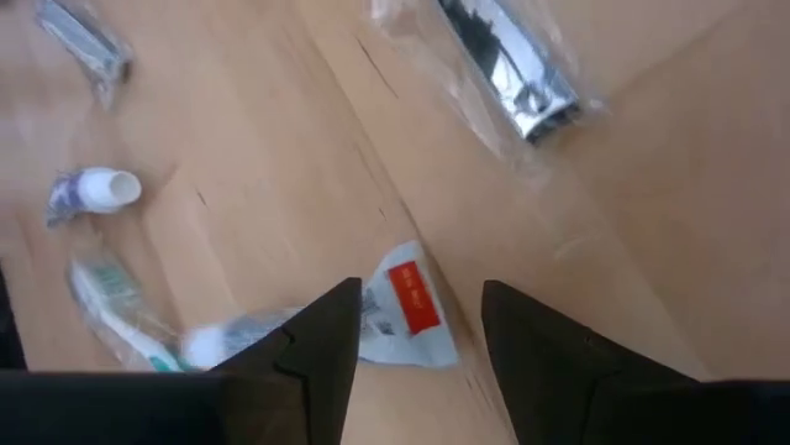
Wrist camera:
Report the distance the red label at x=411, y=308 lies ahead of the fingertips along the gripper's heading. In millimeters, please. Roughly 10 millimeters.
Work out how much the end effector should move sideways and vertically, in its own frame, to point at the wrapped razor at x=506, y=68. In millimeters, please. Move 17 millimeters right and 57 millimeters up.
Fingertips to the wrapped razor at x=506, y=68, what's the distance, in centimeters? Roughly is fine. 6 centimeters from the fingertips.
